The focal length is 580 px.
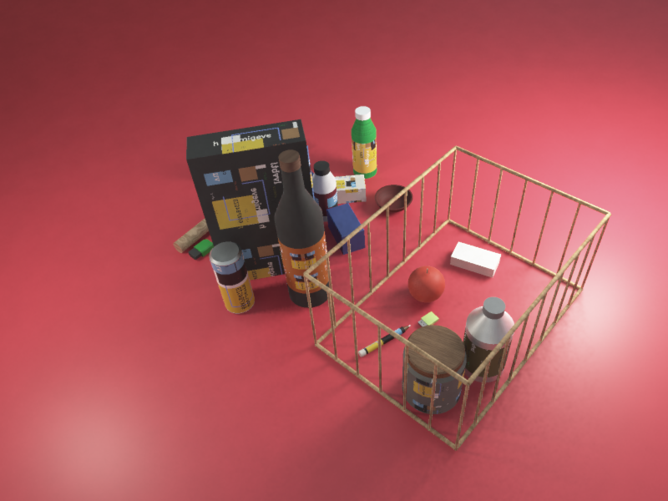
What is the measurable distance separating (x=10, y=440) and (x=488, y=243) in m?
0.864

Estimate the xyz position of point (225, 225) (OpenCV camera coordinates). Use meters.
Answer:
(-0.181, -0.041, 0.965)

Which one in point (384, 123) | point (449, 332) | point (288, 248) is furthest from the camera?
point (384, 123)

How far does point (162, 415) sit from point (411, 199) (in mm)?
606

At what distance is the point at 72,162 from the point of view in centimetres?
136.2

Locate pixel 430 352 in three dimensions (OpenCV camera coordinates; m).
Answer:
(0.133, 0.142, 0.805)

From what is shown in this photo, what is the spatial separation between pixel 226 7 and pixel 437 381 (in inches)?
60.56

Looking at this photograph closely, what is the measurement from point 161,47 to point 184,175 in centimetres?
64.1

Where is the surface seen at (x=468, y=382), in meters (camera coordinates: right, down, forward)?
(0.160, 0.157, 0.692)

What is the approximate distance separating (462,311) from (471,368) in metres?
0.131

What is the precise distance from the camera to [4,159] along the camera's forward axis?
4.561 feet

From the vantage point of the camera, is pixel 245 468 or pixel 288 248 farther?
pixel 288 248

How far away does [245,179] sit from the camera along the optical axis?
903 mm

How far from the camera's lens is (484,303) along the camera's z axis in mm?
812

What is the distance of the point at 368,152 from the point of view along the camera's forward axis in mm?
1198

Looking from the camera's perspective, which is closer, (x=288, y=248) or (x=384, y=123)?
(x=288, y=248)

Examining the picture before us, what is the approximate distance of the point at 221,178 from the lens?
894 millimetres

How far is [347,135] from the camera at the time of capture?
4.457 feet

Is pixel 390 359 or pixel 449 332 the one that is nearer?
pixel 449 332

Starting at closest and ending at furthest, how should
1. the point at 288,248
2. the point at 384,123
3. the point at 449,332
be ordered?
the point at 449,332 < the point at 288,248 < the point at 384,123

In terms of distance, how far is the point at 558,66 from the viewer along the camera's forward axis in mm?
1503

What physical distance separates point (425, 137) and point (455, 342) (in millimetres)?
650

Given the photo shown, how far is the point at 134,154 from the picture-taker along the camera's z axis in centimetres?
136.7
